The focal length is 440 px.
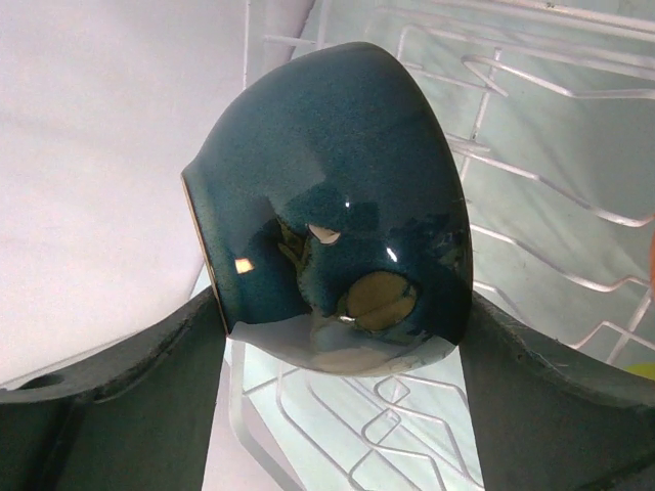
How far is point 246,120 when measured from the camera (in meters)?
0.124

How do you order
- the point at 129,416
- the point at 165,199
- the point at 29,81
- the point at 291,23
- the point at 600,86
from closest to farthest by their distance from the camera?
the point at 129,416
the point at 600,86
the point at 29,81
the point at 291,23
the point at 165,199

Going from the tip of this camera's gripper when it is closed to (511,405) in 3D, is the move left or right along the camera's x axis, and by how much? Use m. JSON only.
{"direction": "right", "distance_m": 0.033}

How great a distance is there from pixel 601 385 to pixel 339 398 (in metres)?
0.379

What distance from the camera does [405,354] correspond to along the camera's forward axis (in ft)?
0.408

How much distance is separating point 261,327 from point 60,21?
0.695ft

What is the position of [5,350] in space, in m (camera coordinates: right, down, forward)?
(-0.312, 0.102, 0.443)

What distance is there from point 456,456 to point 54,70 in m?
0.371

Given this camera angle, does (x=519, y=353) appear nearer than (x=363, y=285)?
Yes

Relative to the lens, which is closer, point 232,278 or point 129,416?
point 129,416

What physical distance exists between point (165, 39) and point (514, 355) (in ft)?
0.899

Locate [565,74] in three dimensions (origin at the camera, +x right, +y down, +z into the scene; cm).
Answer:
(12.0, -8.7, 21.4)

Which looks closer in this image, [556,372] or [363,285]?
[556,372]

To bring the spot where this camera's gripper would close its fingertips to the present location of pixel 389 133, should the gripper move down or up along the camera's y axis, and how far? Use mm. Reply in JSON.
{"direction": "up", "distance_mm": 48}

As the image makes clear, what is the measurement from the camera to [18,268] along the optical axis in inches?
14.24

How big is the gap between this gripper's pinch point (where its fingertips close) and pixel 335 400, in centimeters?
30.8

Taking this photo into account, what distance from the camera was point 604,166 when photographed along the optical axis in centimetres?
21.2

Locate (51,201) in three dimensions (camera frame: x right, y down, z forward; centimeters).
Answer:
(-19.7, -3.2, 32.6)

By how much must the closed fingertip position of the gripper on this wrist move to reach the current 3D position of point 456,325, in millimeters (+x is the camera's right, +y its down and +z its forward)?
(29, 5, -24)

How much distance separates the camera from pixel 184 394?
9.9cm

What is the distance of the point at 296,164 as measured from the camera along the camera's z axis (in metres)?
0.115

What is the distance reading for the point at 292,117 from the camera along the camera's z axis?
0.119 m

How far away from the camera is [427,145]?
115mm

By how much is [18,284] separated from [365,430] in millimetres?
324

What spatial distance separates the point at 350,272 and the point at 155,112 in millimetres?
258

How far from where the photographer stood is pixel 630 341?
0.225m

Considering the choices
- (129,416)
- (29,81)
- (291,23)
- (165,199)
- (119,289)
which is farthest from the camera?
(119,289)
